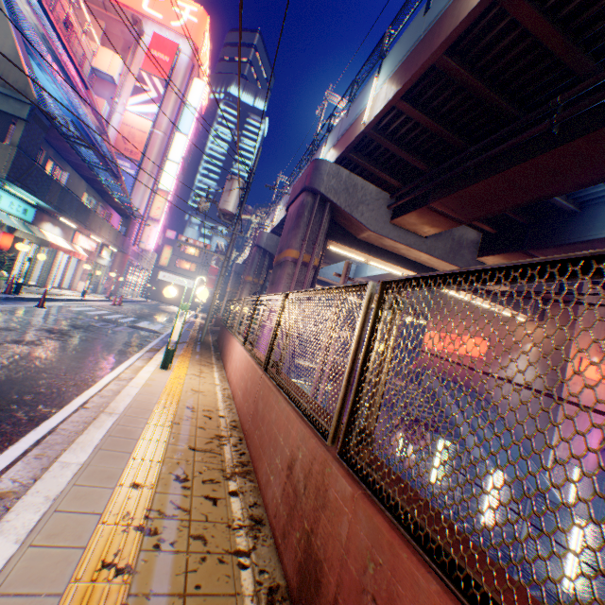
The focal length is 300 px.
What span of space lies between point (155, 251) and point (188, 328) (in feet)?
98.5

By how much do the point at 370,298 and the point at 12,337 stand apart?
8.96 meters

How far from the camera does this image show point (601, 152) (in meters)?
7.30

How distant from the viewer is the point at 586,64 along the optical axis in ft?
22.0

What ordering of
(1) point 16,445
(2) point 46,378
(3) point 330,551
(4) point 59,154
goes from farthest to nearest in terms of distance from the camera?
(4) point 59,154
(2) point 46,378
(1) point 16,445
(3) point 330,551

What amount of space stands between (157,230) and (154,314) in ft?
43.1

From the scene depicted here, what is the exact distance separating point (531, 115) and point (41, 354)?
13.3 meters

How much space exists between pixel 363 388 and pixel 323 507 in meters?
0.85

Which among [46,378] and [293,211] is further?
[293,211]

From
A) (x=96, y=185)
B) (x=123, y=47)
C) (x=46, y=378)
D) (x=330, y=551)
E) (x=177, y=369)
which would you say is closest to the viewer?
(x=330, y=551)

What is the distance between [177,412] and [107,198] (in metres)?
23.7

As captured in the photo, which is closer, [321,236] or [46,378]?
[46,378]

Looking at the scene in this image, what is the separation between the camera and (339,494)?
1.87 metres

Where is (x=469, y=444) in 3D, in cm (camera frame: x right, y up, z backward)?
(925, -789, -1677)

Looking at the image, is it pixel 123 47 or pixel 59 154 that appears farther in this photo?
pixel 123 47

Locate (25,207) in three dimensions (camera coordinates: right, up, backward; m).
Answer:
(-12.88, 4.43, -14.09)

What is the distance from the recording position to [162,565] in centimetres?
207

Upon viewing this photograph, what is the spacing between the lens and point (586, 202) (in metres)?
11.6

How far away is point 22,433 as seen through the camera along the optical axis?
3508 millimetres

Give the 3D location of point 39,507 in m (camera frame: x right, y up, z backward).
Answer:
(-1.98, -1.54, -2.28)

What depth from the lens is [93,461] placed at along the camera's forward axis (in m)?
3.00

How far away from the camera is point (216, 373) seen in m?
8.40

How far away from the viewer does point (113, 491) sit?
2.67 metres
